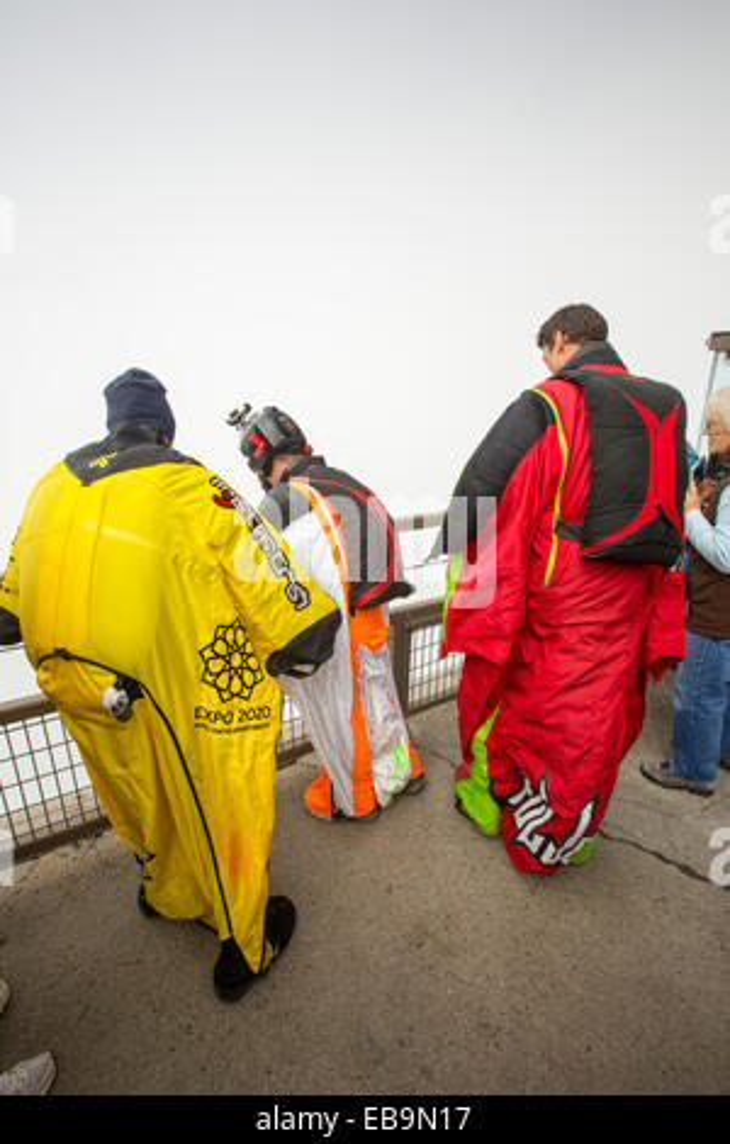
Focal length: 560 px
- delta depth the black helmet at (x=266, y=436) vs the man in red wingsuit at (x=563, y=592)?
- 0.38 metres.
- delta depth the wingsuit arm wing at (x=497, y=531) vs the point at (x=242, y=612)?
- 0.29 metres.
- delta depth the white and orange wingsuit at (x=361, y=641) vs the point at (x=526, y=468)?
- 0.40 metres.
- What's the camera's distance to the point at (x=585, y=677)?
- 1.73 metres.
